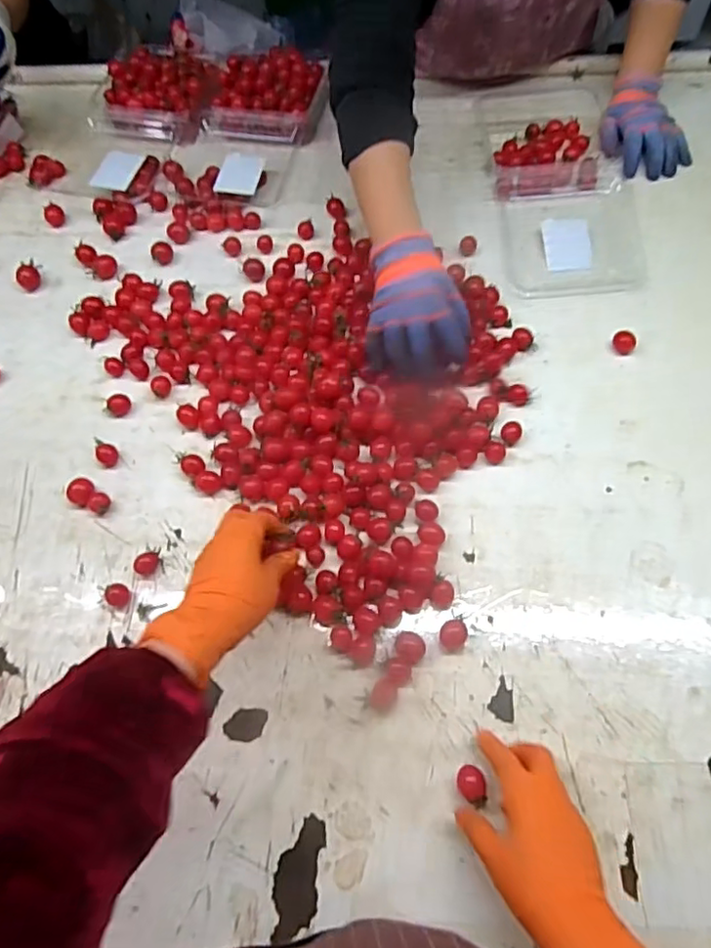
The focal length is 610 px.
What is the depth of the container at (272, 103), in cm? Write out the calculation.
Opposite edges: (211, 100), (326, 100)
Real size ~ 17.1 cm
Size in the image = 326 - 211 = 115 px
Depth = focal length * real size / size in the image = 610 * 17.1 / 115 = 90.7 cm
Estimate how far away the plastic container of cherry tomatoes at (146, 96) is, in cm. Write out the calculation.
Opposite edges: (102, 94), (216, 94)
Real size ~ 17.2 cm
Size in the image = 216 - 102 = 114 px
Depth = focal length * real size / size in the image = 610 * 17.2 / 114 = 92.0 cm
